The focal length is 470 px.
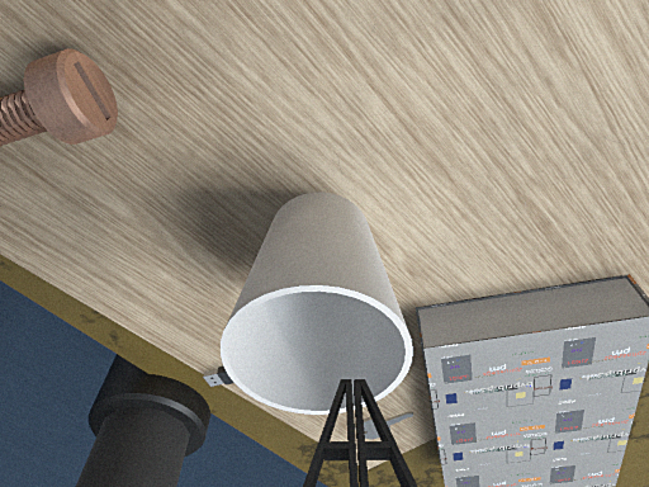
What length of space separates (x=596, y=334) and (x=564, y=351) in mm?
21

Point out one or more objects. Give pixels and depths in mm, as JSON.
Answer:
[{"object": "book", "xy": [536, 383], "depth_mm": 301}, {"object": "cup", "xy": [316, 327], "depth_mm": 260}, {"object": "USB stick", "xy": [218, 377], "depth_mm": 346}, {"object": "key", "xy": [391, 421], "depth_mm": 383}]

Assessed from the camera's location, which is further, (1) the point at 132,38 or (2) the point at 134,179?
(2) the point at 134,179

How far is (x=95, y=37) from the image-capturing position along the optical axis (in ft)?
0.703

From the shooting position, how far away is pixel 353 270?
0.194 metres

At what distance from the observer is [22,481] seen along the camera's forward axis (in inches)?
21.40

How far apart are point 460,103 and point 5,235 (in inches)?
10.56

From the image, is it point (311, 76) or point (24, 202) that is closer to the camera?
point (311, 76)

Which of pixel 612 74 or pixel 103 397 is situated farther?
pixel 103 397

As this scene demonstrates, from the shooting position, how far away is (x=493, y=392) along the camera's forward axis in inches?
12.07

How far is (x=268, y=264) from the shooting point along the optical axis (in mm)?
205

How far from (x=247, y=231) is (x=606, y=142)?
0.198m

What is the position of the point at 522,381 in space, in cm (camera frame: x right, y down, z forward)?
(12.6, 8.7, 30.0)

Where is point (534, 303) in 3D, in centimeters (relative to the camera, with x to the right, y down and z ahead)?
(13.1, 3.7, 29.4)

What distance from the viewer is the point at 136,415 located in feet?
1.113

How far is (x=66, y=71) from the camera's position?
19.5 centimetres

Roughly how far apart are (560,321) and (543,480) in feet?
0.560

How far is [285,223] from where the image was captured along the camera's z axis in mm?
236
